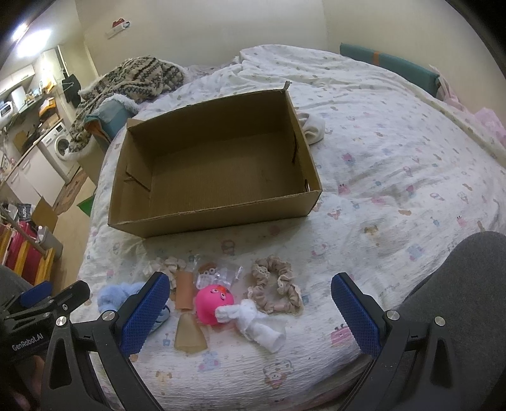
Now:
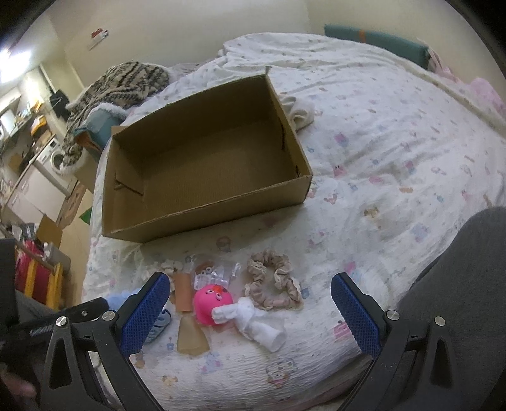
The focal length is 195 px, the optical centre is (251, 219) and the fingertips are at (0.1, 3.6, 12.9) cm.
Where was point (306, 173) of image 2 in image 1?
[317, 187]
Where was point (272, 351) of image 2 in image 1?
[272, 351]
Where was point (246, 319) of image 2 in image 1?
[248, 320]
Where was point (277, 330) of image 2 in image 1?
[277, 332]
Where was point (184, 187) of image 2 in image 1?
[192, 189]
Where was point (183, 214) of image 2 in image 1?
[191, 214]
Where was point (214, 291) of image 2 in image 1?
[219, 290]
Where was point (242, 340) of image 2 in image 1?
[241, 340]
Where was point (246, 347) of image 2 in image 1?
[245, 347]
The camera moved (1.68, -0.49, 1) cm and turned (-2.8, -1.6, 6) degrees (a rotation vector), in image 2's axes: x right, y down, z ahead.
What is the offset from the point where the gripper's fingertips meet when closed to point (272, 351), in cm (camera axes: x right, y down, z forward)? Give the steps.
Match in image 1: (272, 351)
Lens distortion: too large to triangulate
Estimated depth ≈ 14.4 cm
Right of the camera ≈ 1.9 cm
Down from the camera ≈ 11.7 cm
From the fingertips = (right, down, depth) − fingertips = (1.9, 11.7, 14.4) − (0.1, 3.6, 12.9) = (1.8, 8.1, 1.5) cm
Would closing now pinch that exact spot? no
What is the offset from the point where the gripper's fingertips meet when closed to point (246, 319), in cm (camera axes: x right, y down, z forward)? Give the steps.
Match in image 1: (248, 320)
Lens distortion: too large to triangulate
Estimated depth ≈ 16.6 cm
Right of the camera ≈ -0.5 cm
Down from the camera ≈ 9.4 cm
From the fingertips = (right, down, depth) − fingertips = (-0.5, 9.4, 16.6) − (0.1, 3.6, 12.9) = (-0.6, 5.8, 3.7) cm
Would closing now pinch that exact spot? no
